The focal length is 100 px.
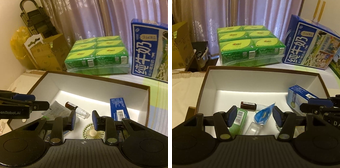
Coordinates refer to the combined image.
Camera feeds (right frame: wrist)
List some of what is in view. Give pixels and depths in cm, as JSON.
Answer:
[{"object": "brown vial", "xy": [247, 105], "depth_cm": 29.9}, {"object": "brown-rimmed box", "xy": [203, 83], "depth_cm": 22.2}]

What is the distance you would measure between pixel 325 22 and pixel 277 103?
2.785ft

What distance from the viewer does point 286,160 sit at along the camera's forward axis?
40 millimetres

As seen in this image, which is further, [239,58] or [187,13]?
[187,13]

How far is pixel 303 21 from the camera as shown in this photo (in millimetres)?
299

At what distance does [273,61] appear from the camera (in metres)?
0.440

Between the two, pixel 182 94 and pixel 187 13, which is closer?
pixel 182 94

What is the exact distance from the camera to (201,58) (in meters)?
1.207

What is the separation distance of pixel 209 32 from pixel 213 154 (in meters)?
1.575

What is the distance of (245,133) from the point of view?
268 mm

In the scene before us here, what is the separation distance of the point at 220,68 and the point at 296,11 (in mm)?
1321

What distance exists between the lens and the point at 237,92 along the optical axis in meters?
0.347

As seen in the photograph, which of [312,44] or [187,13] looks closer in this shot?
[312,44]

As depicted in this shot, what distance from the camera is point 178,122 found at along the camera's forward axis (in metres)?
0.474

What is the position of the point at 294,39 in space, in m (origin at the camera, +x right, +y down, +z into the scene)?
(0.155, -0.183, 0.362)

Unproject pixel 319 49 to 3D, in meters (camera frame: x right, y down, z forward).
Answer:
(0.299, -0.164, 0.390)

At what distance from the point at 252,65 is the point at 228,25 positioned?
1087 mm

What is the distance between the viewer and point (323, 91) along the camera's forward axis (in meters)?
0.264
